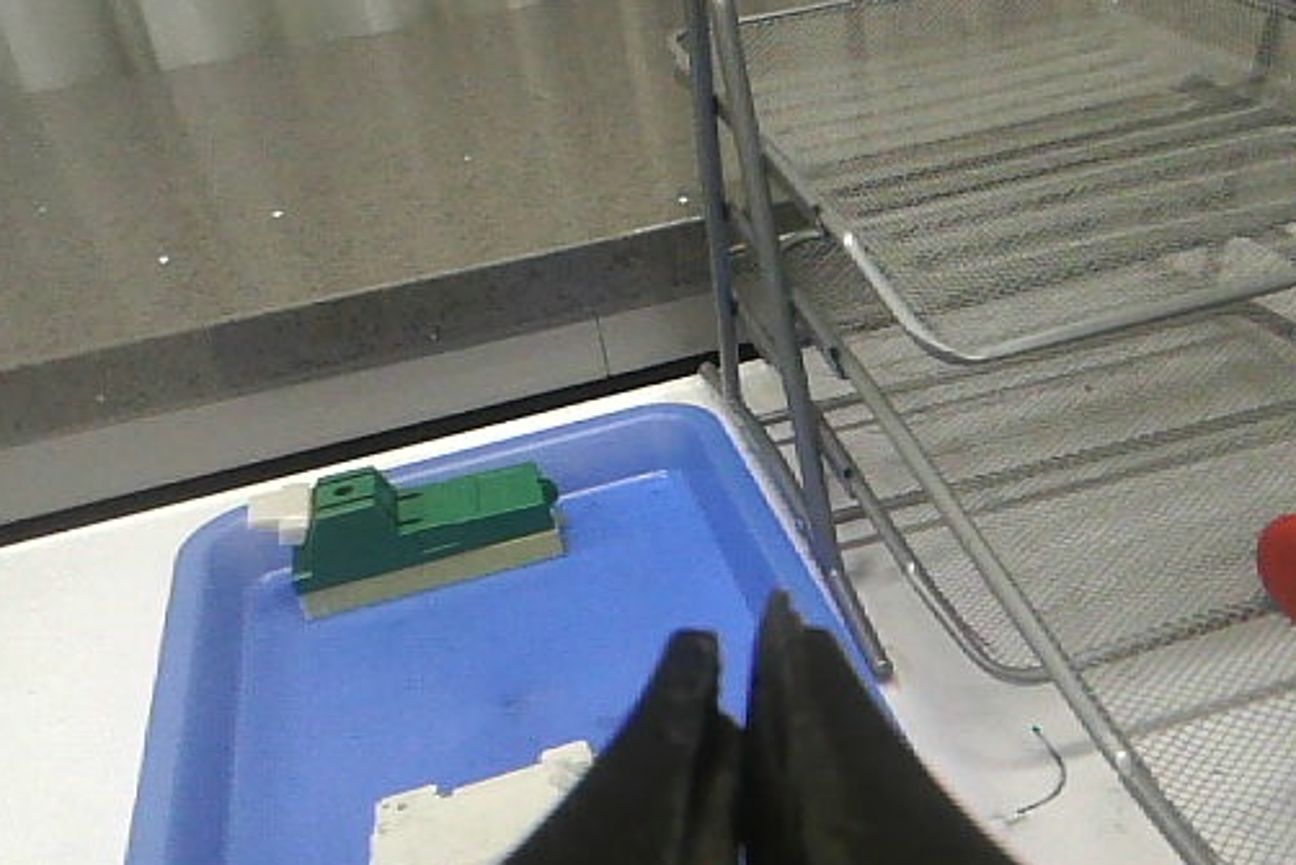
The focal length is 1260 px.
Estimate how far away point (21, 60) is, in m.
1.14
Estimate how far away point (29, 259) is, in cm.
76.2
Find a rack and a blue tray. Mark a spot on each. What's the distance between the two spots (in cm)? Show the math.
Rack: at (1152, 218), depth ≈ 47.1 cm
Blue tray: at (293, 721), depth ≈ 52.1 cm
Gap in the image plane ≈ 39.0 cm
Depth gap = 52.1 - 47.1 = 5.0 cm
Total distance = √(gap in the image plane² + depth gap²) = √(39.0² + 5.0²) = 39.3 cm
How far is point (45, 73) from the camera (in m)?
1.15
